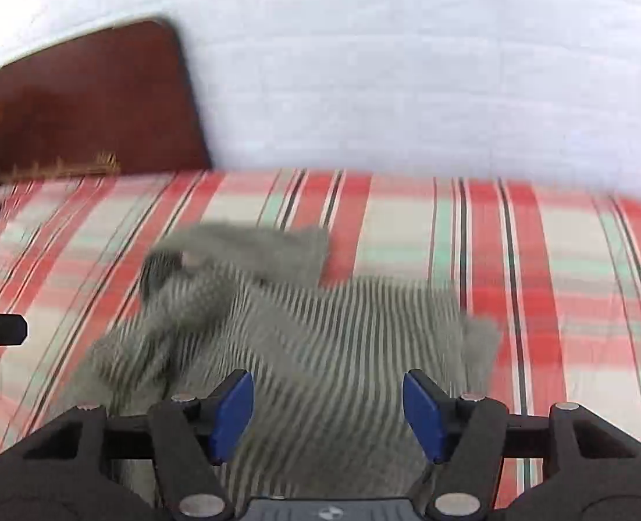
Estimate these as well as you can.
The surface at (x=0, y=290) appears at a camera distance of 50 cm.
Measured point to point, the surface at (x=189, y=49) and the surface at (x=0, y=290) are 41 cm apart.
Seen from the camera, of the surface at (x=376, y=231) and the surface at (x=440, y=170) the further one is the surface at (x=440, y=170).
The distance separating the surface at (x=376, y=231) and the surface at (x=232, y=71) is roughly 27 cm.
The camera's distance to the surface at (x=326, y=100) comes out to 51 cm.
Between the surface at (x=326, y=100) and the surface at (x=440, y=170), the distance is 17 cm.
